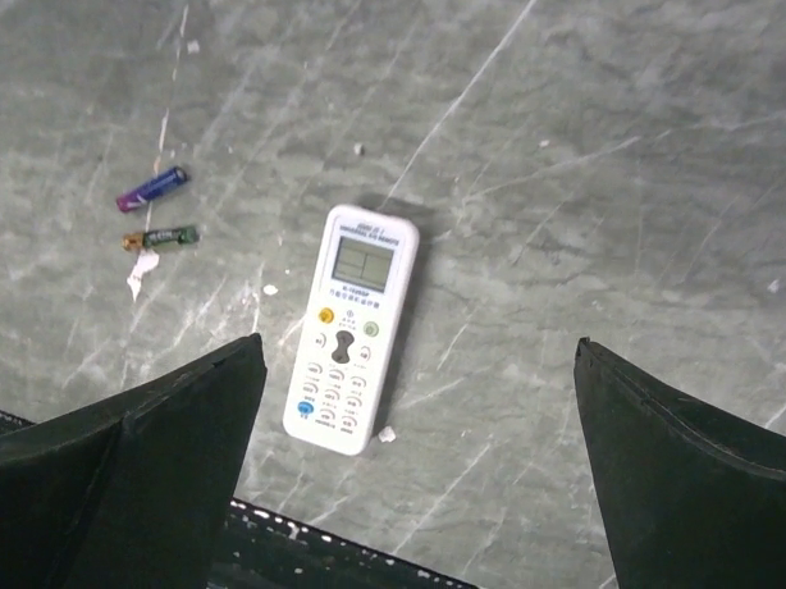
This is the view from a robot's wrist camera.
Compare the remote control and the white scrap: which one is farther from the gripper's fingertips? The white scrap.
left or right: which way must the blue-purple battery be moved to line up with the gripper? Right.
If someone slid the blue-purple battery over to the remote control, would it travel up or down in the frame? Down.
